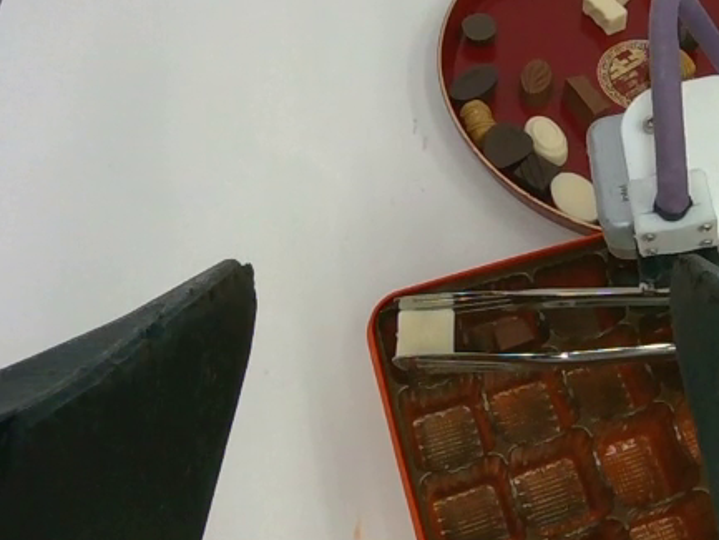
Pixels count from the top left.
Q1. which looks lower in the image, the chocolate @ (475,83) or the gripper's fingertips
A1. In the image, the gripper's fingertips appear lower than the chocolate @ (475,83).

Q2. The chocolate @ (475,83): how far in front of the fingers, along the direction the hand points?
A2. 29.1 cm more.

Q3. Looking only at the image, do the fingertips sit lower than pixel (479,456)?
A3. No.

